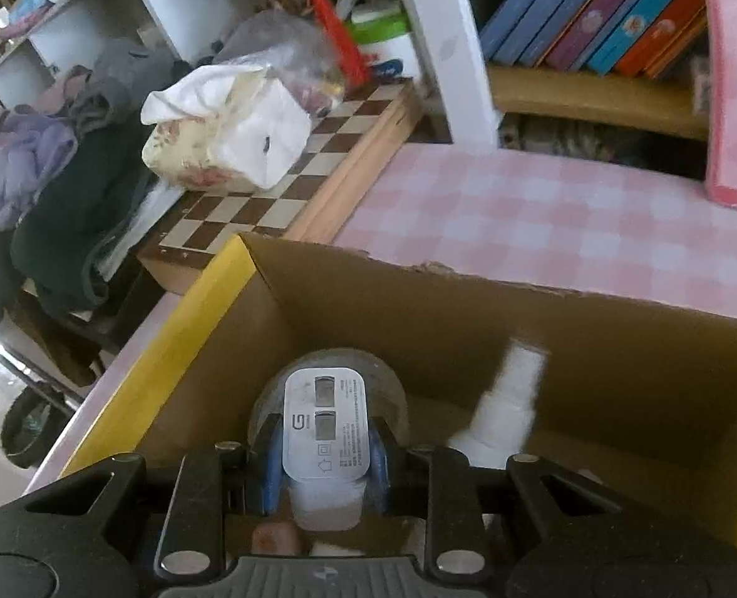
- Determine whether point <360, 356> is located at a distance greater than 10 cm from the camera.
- yep
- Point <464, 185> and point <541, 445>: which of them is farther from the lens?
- point <464, 185>
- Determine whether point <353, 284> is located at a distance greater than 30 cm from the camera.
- nope
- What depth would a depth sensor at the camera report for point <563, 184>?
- about 34.6 cm
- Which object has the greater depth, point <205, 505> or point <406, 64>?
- point <406, 64>
